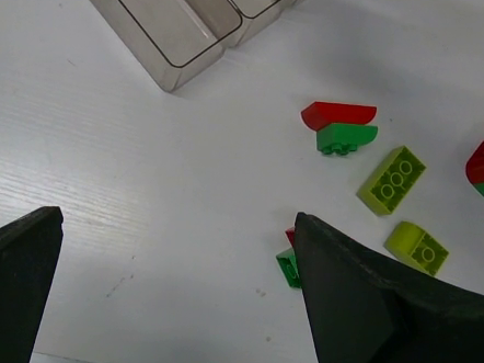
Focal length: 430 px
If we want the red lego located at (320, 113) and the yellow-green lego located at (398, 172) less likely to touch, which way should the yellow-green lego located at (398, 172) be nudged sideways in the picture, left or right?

Right

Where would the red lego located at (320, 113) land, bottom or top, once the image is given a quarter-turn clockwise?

Bottom

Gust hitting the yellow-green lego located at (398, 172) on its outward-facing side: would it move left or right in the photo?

Left

